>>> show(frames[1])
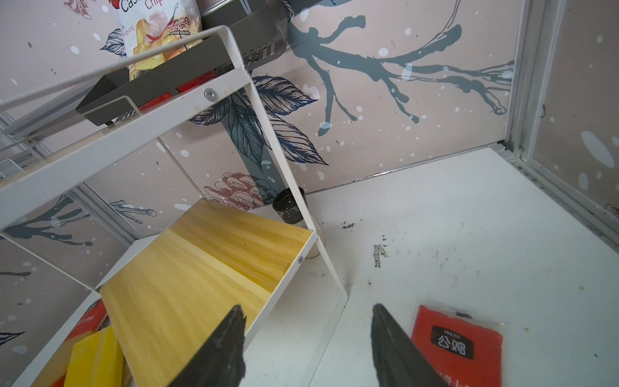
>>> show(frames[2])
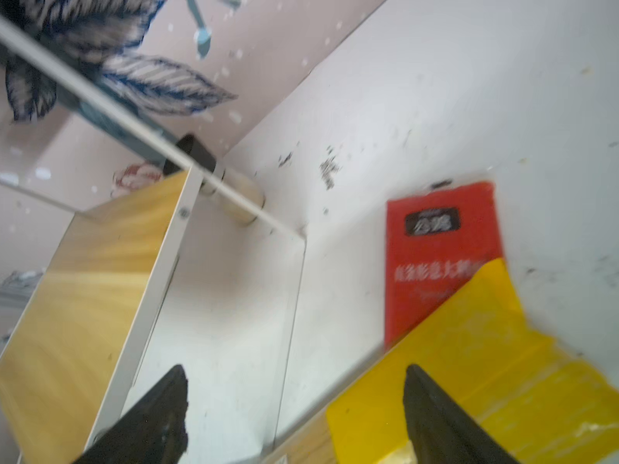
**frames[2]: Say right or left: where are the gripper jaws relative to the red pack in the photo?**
Left.

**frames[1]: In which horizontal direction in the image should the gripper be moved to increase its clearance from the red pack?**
Left.

